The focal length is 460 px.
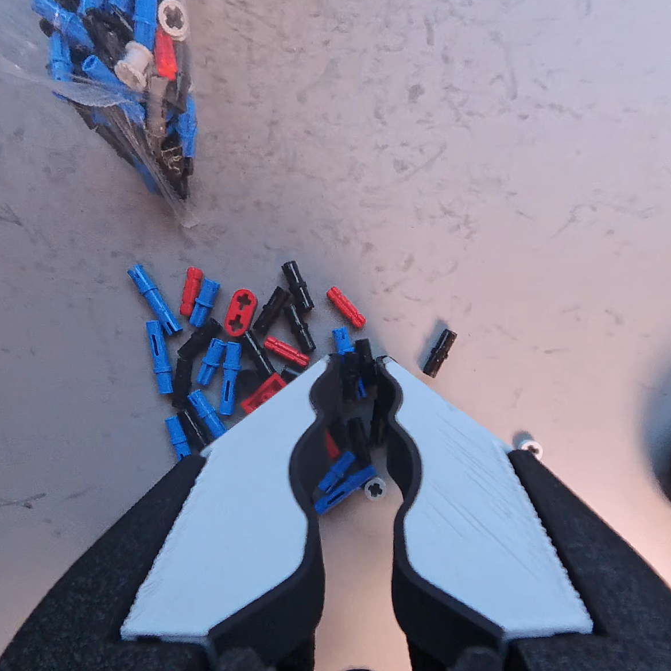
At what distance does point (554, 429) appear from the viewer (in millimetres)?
148

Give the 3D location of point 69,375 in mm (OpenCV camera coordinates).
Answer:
(-88, 17, 161)

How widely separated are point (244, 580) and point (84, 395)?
0.12 m

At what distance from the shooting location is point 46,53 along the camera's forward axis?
6.58 inches

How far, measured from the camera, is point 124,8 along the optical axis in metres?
0.13

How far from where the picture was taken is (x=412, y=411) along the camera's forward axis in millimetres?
107

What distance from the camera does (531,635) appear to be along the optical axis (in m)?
0.06

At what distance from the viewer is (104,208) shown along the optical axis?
16.3cm

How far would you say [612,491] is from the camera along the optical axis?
14.5 cm

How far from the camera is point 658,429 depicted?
0.478 feet

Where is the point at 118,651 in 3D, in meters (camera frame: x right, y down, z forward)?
(-0.028, 0.042, 0.056)

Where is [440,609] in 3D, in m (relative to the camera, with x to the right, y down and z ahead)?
(0.016, 0.041, 0.061)

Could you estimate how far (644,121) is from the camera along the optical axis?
0.15 meters
